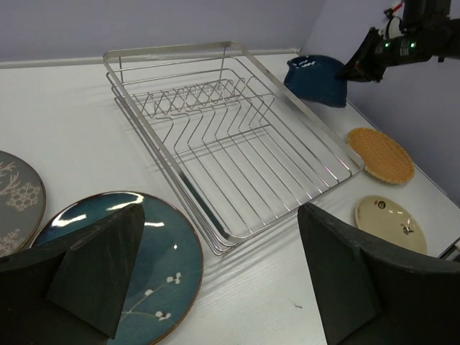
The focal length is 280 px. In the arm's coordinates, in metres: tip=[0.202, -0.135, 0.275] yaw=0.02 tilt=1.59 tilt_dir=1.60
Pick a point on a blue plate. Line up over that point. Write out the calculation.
Blue plate: pixel (167, 278)
Where the gripper would land: (172, 320)
Gap right in the picture ≈ -0.013 m
Gap up in the picture ≈ 0.052 m
Picture right, in the arm's axes = (cos(yaw), sin(yaw)) = (cos(0.02), sin(0.02)) = (1.000, 0.020)
Picture up, in the arm's axes = (-sin(yaw), cos(yaw)) = (-0.020, 1.000)
Move = gap right · picture right + gap up · picture up = -0.013 · (1.000, 0.020) + 0.052 · (-0.020, 1.000) = (-0.014, 0.052) m
Goal = tip + move = (0.202, -0.135) + (-0.014, 0.052) = (0.188, -0.083) m
Length of the move = √((-0.014)² + 0.052²) = 0.054 m
Lined up before the move (within 0.02 m)? 0.054 ≥ 0.02, so no
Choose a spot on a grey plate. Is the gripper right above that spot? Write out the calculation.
Grey plate: pixel (23, 197)
Where the gripper would land: (172, 320)
Gap right in the picture ≈ -0.223 m
Gap up in the picture ≈ 0.141 m
Picture right, in the arm's axes = (cos(yaw), sin(yaw)) = (cos(0.02), sin(0.02)) = (1.000, 0.020)
Picture up, in the arm's axes = (-sin(yaw), cos(yaw)) = (-0.020, 1.000)
Move = gap right · picture right + gap up · picture up = -0.223 · (1.000, 0.020) + 0.141 · (-0.020, 1.000) = (-0.226, 0.137) m
Goal = tip + move = (0.202, -0.135) + (-0.226, 0.137) = (-0.024, 0.002) m
Length of the move = √((-0.226)² + 0.137²) = 0.264 m
Lined up (within 0.02 m)? 0.264 ≥ 0.02, so no
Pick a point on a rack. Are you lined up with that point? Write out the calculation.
Rack: pixel (243, 154)
Where the gripper would land: (172, 320)
Gap right in the picture ≈ 0.101 m
Gap up in the picture ≈ 0.318 m
Picture right, in the arm's axes = (cos(yaw), sin(yaw)) = (cos(0.02), sin(0.02)) = (1.000, 0.020)
Picture up, in the arm's axes = (-sin(yaw), cos(yaw)) = (-0.020, 1.000)
Move = gap right · picture right + gap up · picture up = 0.101 · (1.000, 0.020) + 0.318 · (-0.020, 1.000) = (0.095, 0.320) m
Goal = tip + move = (0.202, -0.135) + (0.095, 0.320) = (0.297, 0.185) m
Length of the move = √(0.095² + 0.320²) = 0.334 m
Lined up (within 0.02 m)? 0.334 ≥ 0.02, so no
